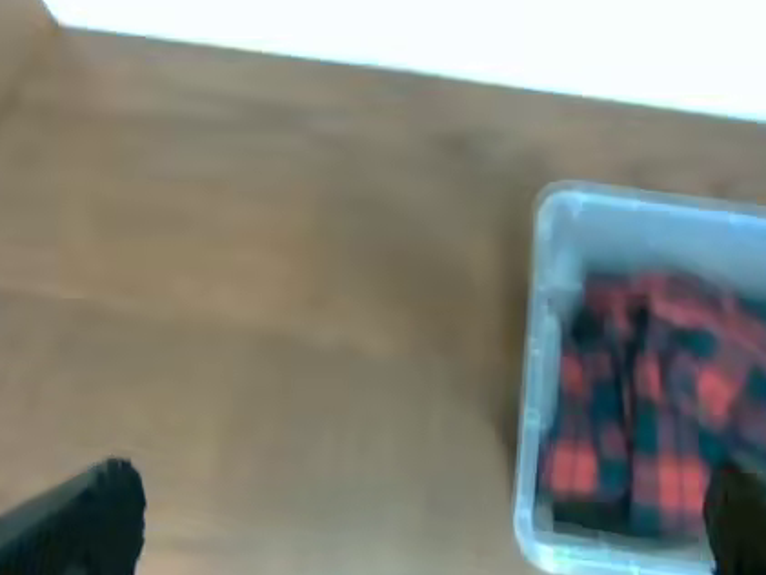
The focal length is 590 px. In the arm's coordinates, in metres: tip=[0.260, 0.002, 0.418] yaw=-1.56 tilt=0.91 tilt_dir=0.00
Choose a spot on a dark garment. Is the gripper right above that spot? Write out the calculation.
Dark garment: pixel (708, 373)
Where the gripper would land: (399, 549)
Gap right in the image ≈ 0.229 m
Gap up in the image ≈ 0.118 m
Image right, in the arm's axes = (cos(yaw), sin(yaw)) = (cos(-1.56), sin(-1.56)) = (0.011, -1.000)
Image up, in the arm's axes = (-sin(yaw), cos(yaw)) = (1.000, 0.011)
Move = gap right × image right + gap up × image up = 0.229 × (0.011, -1.000) + 0.118 × (1.000, 0.011) = (0.121, -0.228) m
Goal = tip + move = (0.260, 0.002) + (0.121, -0.228) = (0.381, -0.226) m
Distance to move = √(0.121² + (-0.228)²) = 0.258 m
Lined up (within 0.02 m)? 0.258 ≥ 0.02, so no
